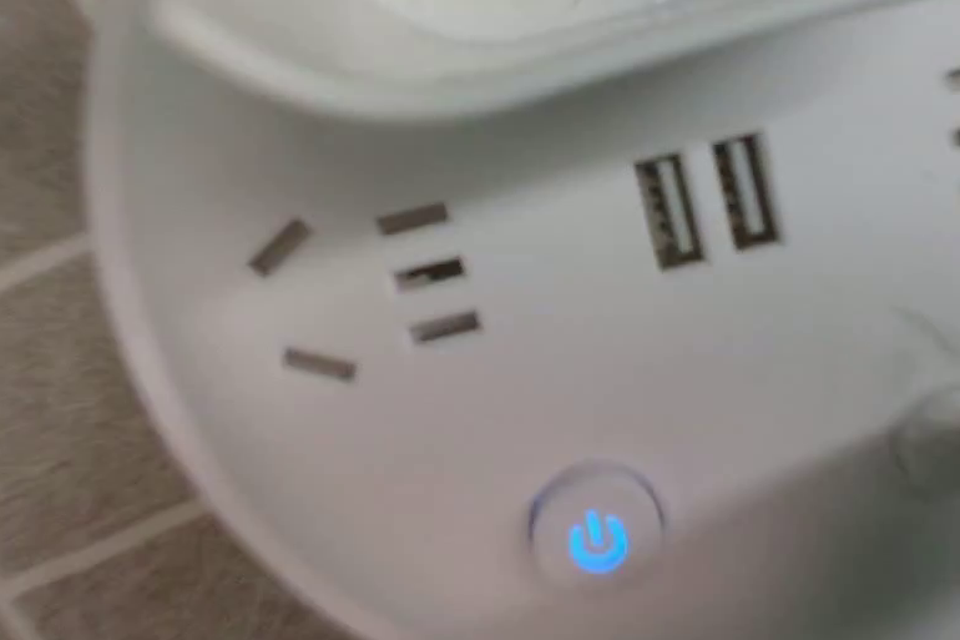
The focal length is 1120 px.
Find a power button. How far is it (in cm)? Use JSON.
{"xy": [597, 527], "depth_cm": 13.1}
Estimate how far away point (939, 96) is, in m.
0.126
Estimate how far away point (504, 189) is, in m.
0.125
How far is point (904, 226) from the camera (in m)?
0.129
